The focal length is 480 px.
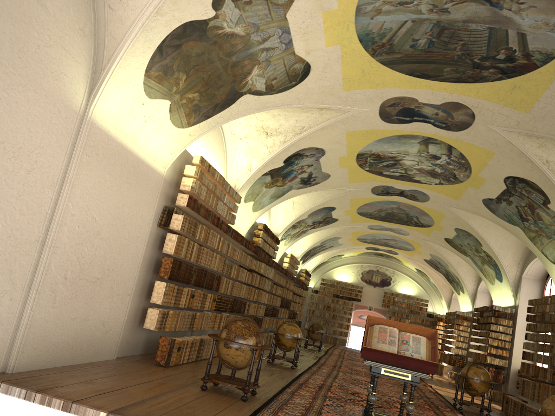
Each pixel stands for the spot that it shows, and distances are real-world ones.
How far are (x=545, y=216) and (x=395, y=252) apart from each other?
66.3 ft

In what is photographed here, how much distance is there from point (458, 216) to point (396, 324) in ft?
42.4

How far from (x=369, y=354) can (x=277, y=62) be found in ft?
20.0

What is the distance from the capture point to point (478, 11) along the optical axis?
27.7 feet

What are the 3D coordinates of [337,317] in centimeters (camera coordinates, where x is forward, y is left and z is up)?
(3787, -472, -789)

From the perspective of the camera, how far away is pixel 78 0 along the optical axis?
7141mm

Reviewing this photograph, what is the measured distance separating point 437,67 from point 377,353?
628cm

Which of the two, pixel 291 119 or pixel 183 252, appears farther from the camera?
pixel 291 119

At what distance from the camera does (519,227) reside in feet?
54.9

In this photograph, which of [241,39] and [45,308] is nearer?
[45,308]

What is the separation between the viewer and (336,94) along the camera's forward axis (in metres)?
11.9

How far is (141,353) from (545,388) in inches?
439

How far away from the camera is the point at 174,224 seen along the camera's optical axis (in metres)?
10.9

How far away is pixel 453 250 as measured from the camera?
998 inches

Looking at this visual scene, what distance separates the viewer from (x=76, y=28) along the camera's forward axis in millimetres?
7192

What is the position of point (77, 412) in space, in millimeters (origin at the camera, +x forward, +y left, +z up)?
(6202, 2578, -2516)

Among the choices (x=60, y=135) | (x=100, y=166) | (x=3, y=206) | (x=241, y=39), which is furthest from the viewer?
(x=241, y=39)

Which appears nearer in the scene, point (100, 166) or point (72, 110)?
point (72, 110)

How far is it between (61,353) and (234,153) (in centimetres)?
827

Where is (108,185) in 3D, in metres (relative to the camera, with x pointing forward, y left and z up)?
(8.62, 3.04, 0.58)

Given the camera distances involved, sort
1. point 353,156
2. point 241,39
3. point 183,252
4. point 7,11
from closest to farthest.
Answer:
point 7,11 < point 241,39 < point 183,252 < point 353,156

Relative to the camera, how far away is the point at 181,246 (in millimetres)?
10951

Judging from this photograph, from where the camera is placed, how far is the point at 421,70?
10.7 m
